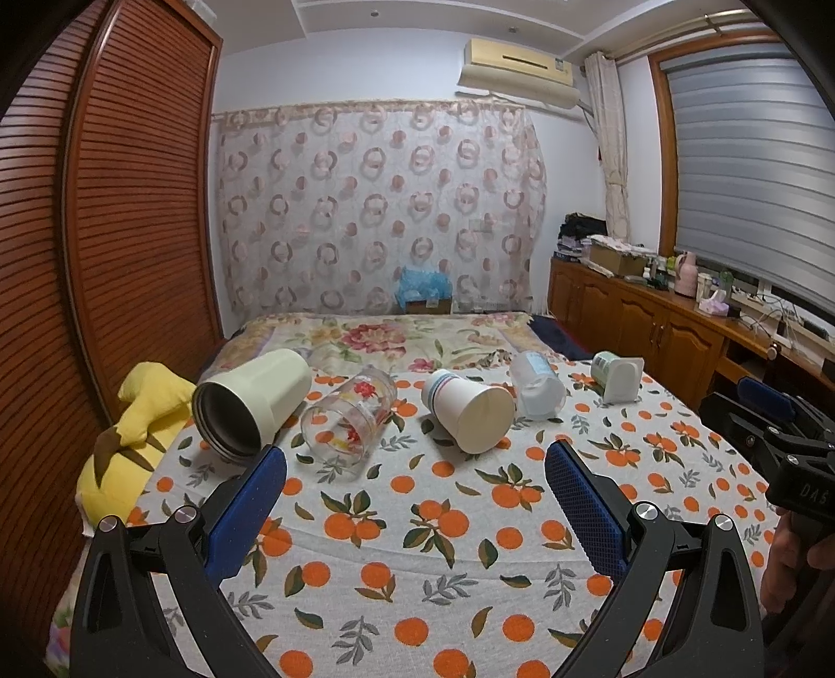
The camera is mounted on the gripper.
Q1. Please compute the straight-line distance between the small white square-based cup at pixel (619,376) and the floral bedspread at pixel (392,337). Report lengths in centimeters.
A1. 103cm.

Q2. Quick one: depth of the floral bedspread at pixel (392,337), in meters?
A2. 1.32m.

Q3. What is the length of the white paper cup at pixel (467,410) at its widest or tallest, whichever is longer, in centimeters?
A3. 10cm.

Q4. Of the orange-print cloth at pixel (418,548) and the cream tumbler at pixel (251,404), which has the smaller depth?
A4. The orange-print cloth.

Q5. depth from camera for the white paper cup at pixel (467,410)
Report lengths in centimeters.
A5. 28cm.

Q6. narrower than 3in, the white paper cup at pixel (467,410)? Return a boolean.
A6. True

